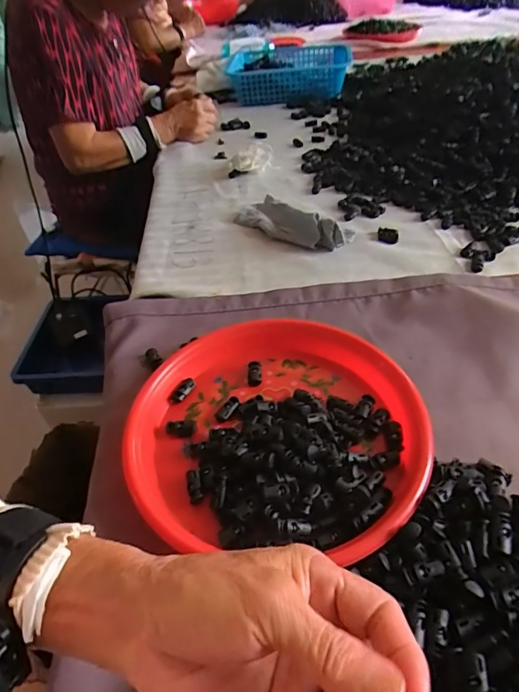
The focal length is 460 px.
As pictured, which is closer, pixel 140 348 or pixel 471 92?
pixel 140 348

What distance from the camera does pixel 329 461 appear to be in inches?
14.47

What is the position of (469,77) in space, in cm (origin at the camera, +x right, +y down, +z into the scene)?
(36.7, -46.9, 79.5)

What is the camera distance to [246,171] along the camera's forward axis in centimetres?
81.2

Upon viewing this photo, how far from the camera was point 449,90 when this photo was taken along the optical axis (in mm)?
803

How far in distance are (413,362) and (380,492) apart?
16.1 cm

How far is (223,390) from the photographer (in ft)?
1.50

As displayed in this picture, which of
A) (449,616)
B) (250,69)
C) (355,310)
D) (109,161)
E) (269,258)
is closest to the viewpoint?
(449,616)

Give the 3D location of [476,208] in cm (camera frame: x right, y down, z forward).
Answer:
(31.7, -20.2, 66.6)

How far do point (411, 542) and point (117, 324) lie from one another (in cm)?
38.5

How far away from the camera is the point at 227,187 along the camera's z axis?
798 millimetres

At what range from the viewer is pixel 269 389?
1.497 ft

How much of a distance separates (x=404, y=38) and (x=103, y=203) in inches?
43.14

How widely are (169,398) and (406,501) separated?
0.24m

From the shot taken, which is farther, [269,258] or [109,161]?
[109,161]

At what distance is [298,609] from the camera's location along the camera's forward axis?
0.572ft

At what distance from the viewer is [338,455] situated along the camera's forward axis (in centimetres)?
37.3

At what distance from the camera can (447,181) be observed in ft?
2.32

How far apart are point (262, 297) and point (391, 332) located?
0.16 m

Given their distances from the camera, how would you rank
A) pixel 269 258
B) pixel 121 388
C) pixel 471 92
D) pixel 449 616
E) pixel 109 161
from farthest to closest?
pixel 109 161, pixel 471 92, pixel 269 258, pixel 121 388, pixel 449 616

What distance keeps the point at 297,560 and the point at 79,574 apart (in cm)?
10.1

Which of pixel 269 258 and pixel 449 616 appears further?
pixel 269 258

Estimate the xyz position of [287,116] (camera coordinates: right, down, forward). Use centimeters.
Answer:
(6.4, -53.5, 106.0)
